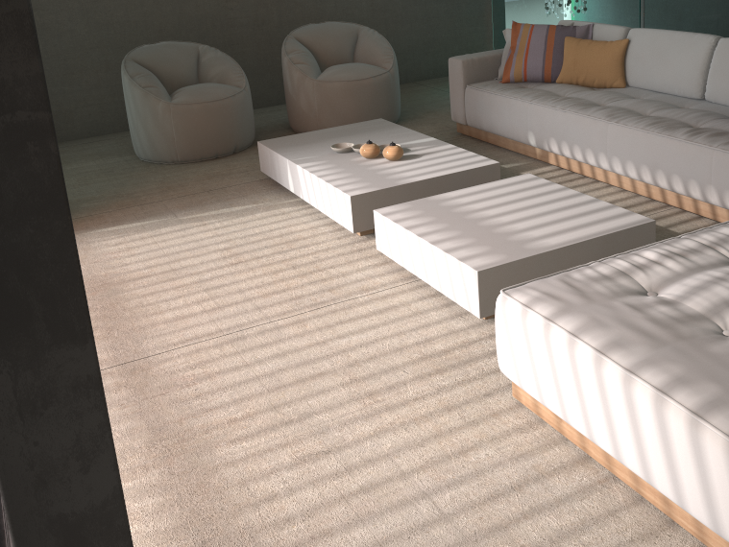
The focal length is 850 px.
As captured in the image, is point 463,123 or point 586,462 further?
point 463,123

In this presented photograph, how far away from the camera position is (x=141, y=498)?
2.59 metres

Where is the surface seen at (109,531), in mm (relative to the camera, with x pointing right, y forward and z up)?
(-292, 1028, -293)

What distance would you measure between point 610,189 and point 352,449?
8.82 feet

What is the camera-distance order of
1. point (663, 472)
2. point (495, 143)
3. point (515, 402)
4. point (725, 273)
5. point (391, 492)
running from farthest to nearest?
point (495, 143) > point (515, 402) > point (725, 273) > point (391, 492) > point (663, 472)

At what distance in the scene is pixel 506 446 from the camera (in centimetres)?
265

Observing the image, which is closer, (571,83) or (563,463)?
(563,463)

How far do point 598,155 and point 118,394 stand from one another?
9.66ft

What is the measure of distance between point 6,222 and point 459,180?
375 centimetres

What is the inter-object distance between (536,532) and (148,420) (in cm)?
136

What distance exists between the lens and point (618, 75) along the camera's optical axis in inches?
212

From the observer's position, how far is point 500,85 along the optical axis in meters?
5.69

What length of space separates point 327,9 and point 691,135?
14.1 ft

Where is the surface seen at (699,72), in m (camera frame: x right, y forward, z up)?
(1.97, 4.84, 1.17)

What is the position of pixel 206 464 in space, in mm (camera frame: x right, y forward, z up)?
(-482, 2708, -580)

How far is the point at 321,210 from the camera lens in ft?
15.3

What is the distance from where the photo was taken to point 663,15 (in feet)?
20.5

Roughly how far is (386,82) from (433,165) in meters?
1.99

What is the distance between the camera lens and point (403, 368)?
3137 mm

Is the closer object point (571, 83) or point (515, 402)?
point (515, 402)

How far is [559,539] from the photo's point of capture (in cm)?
227

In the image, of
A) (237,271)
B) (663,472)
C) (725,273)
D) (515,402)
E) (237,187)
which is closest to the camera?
(663,472)

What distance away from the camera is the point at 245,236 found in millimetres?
4542
